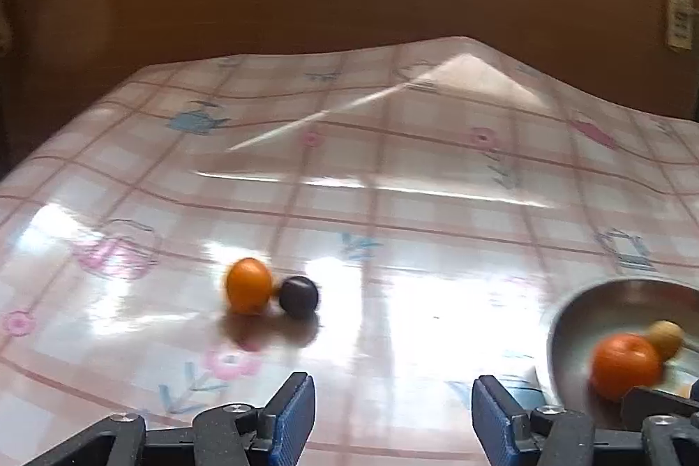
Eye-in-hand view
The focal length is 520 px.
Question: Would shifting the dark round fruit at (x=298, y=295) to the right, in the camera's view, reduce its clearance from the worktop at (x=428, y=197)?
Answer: yes

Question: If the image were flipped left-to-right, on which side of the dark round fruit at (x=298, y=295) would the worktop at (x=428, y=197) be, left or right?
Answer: left

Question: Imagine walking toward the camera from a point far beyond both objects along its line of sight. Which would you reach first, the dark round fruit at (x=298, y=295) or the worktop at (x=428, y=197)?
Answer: the worktop

